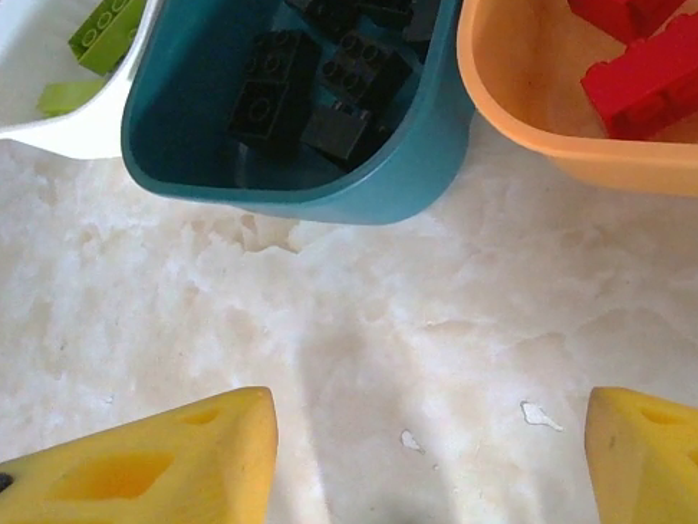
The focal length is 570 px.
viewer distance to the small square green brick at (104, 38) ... 37.9 centimetres
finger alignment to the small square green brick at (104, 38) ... 21.9 centimetres to the left / 0.8 centimetres up
